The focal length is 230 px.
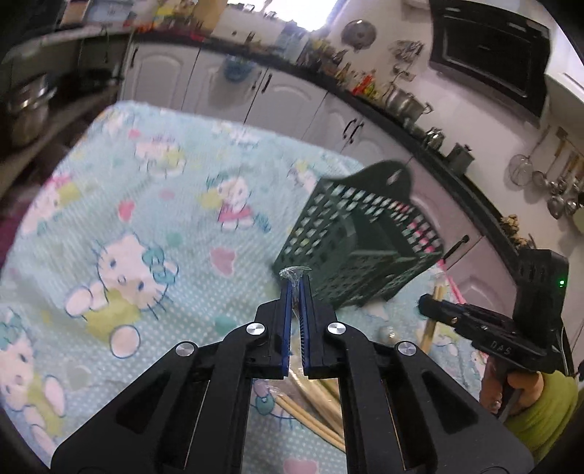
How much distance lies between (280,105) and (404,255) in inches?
51.12

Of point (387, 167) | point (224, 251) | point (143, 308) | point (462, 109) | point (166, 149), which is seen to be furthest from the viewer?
point (462, 109)

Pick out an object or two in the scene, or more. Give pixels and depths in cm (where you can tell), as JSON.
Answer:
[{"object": "chopstick pack", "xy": [293, 272]}, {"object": "dark green slotted utensil basket", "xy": [350, 248], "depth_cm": 15.0}, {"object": "tablecloth", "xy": [146, 226], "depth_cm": 20.9}]

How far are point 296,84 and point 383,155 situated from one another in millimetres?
737

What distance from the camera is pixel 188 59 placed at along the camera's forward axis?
852 millimetres

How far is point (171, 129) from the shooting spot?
14.22 inches

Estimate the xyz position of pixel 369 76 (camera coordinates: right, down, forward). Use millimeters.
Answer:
(575, -1149, 1283)

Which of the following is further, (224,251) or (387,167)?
(224,251)

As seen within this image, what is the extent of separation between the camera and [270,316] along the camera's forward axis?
0.293 ft

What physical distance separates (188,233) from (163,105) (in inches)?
49.24

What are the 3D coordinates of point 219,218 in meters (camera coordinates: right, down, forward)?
(-0.088, -0.018, 0.268)

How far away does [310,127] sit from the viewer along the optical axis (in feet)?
4.506

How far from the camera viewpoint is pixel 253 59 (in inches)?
37.99

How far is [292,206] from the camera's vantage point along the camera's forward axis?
0.352m

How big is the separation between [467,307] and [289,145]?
0.495 metres

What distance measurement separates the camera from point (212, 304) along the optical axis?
7.50 inches

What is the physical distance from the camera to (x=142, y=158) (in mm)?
274

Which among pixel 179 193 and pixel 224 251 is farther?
pixel 179 193
